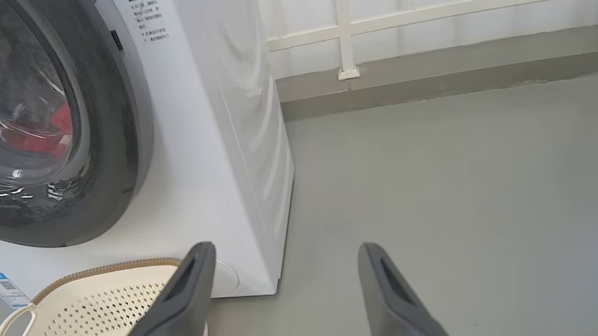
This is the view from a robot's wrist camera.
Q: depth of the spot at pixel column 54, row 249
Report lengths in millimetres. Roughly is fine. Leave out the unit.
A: 577
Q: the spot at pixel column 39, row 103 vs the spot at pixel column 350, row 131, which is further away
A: spot at pixel column 350, row 131
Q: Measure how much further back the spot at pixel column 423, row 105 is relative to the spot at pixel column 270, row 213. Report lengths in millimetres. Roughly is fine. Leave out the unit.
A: 490
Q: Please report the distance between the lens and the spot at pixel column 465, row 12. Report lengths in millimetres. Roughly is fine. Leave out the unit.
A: 1158
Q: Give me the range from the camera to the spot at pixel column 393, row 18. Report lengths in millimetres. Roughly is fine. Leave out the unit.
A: 1181
